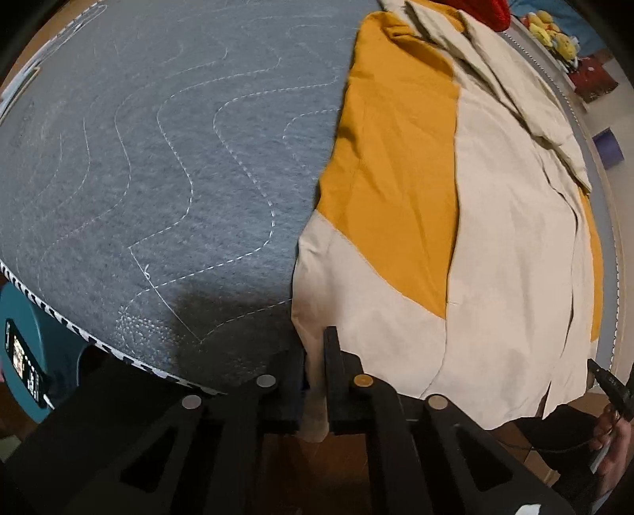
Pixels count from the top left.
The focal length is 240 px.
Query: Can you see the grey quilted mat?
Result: Yes.
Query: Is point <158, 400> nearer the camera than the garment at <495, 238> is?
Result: Yes.
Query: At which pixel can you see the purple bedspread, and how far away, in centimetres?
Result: Can't see any purple bedspread.
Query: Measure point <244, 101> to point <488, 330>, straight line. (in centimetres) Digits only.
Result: 23.6
